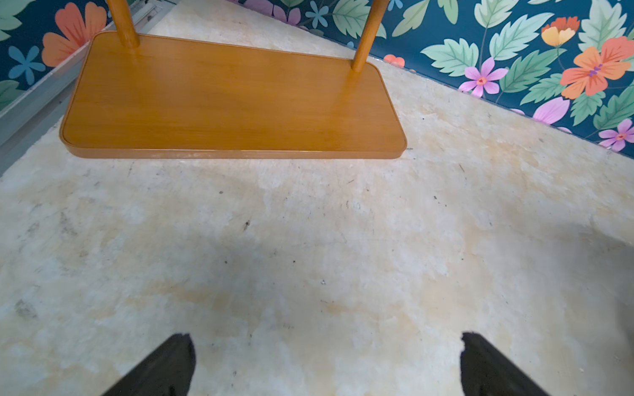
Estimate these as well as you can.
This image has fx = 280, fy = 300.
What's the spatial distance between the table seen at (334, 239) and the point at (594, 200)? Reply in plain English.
The estimated distance from the point at (594, 200) to the table seen at (334, 239) is 35.7 cm.

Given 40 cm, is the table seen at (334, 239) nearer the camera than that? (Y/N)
Y

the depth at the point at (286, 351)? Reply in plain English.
The range from the camera to the point at (286, 351) is 18.8 cm.

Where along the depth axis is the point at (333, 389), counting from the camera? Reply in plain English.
The range from the camera to the point at (333, 389) is 18.3 cm.

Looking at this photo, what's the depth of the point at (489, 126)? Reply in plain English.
Along the camera's viewing axis, the point at (489, 126) is 37.3 cm out.

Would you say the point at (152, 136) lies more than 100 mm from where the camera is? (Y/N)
Y

